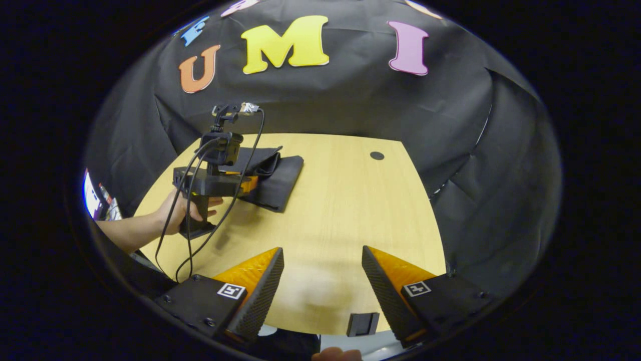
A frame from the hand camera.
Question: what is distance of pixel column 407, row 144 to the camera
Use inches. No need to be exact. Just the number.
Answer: 26

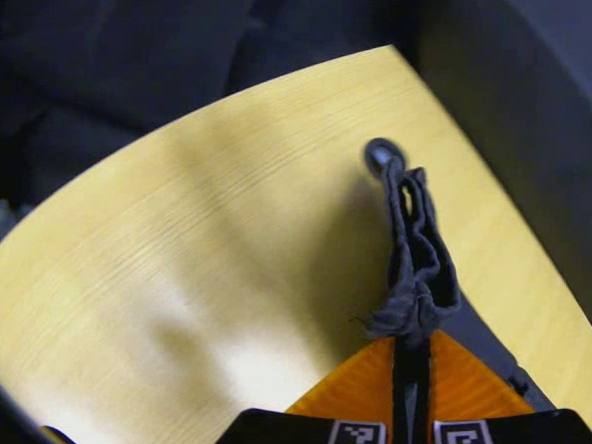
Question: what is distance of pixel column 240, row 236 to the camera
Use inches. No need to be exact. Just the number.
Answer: 10

